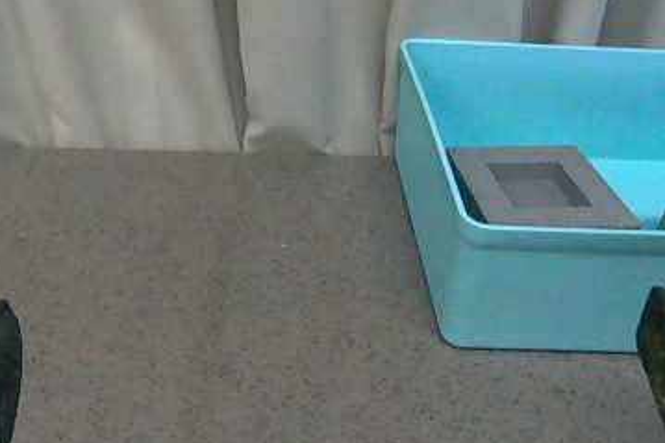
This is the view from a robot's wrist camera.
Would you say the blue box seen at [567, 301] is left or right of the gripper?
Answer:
Right.
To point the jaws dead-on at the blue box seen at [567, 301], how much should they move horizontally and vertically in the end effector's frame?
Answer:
Right 17 cm, down 20 cm.
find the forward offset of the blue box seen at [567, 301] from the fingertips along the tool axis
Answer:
Approx. 25 cm.
